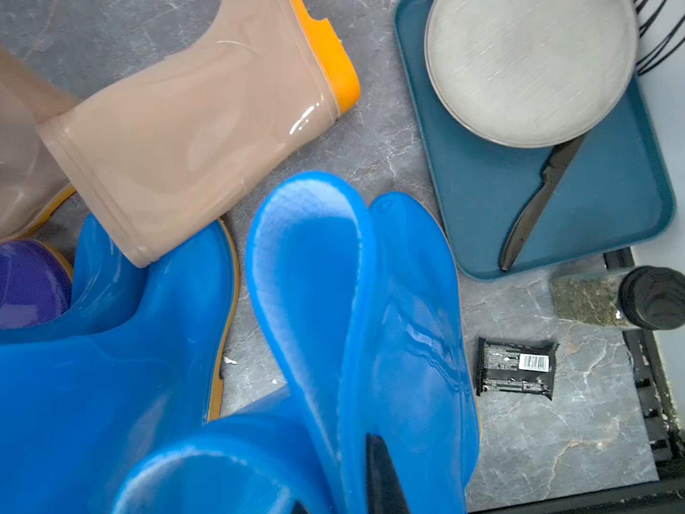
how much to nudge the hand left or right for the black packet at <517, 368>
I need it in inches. 6.5 in to the right
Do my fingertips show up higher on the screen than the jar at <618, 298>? no
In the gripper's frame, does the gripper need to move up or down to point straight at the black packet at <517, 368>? down
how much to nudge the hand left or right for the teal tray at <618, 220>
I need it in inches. 10.7 in to the right
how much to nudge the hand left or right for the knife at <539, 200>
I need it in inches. 7.7 in to the right
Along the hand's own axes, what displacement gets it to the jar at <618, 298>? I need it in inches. 7.9 in to the right, 1.4 in down and 5.7 in forward
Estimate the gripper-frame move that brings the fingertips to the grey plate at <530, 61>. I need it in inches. 7.3 in to the right, 4.8 in up and 12.9 in forward
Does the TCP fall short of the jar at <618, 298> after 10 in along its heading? no
